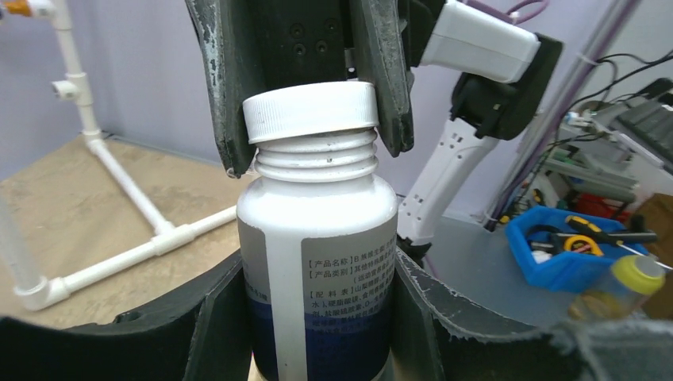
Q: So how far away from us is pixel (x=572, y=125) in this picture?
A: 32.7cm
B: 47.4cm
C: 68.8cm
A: C
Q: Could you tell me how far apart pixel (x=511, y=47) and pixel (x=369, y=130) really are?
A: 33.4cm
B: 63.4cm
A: A
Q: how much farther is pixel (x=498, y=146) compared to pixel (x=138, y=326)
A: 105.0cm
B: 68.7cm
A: B
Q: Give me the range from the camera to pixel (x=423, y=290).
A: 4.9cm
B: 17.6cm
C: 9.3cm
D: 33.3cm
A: C
